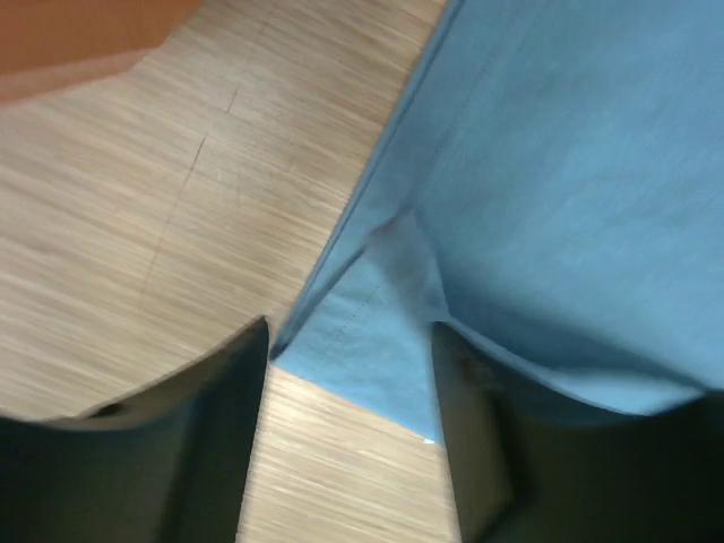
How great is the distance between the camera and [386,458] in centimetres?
27.0

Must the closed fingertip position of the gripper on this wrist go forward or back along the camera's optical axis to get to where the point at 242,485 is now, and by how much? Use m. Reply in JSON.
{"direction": "back", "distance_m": 0.039}

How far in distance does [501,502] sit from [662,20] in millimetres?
150

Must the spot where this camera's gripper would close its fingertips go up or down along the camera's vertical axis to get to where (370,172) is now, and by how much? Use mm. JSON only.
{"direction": "up", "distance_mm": 58}

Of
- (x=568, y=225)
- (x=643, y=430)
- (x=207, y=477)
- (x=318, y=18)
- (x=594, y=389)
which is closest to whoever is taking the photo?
(x=643, y=430)

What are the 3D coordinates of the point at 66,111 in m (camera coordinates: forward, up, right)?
(0.175, 0.065, -0.118)

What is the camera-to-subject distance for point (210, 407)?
8.5 cm

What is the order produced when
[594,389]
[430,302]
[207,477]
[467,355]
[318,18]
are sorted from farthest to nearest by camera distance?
[594,389]
[430,302]
[318,18]
[467,355]
[207,477]

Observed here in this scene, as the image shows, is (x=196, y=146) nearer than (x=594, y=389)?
Yes

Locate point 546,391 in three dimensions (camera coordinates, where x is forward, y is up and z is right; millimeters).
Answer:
(85, -23, 35)

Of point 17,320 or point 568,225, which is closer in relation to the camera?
point 568,225

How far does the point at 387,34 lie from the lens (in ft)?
0.49

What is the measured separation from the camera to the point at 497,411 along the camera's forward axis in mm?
80

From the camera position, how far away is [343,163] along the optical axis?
0.17 meters

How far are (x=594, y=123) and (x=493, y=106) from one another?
0.118 ft

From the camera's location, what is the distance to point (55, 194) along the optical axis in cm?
19.6

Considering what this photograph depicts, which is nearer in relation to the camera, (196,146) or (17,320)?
(196,146)

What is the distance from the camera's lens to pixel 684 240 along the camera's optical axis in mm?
174

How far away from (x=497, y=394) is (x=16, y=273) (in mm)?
246

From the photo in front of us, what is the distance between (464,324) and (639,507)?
16.3cm

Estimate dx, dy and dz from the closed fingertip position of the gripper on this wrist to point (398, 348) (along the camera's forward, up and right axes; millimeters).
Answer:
(71, -19, 21)

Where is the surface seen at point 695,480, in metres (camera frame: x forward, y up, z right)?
(0.039, -0.018, 0.029)

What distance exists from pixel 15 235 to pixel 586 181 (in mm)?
256

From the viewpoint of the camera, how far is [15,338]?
25.0 cm

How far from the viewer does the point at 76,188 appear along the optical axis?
193 millimetres

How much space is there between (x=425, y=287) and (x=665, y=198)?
0.10 metres

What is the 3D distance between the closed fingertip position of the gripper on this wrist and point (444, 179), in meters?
0.07
